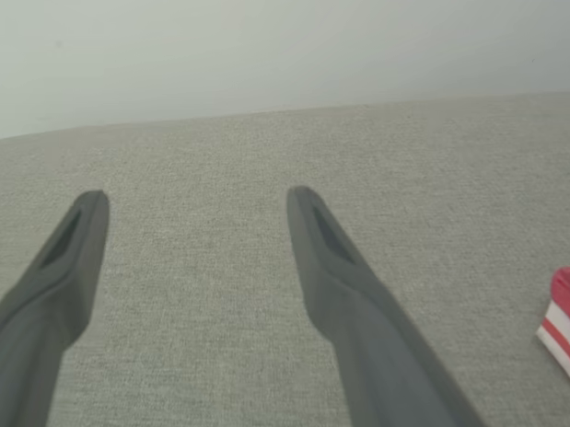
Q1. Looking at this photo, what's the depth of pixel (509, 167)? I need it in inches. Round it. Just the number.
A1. 13

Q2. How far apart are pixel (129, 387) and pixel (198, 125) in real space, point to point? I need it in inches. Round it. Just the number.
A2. 11

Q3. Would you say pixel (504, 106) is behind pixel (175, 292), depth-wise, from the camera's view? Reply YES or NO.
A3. YES

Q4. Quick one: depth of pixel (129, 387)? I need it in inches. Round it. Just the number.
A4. 8

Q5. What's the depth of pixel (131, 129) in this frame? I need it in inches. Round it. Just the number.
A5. 17

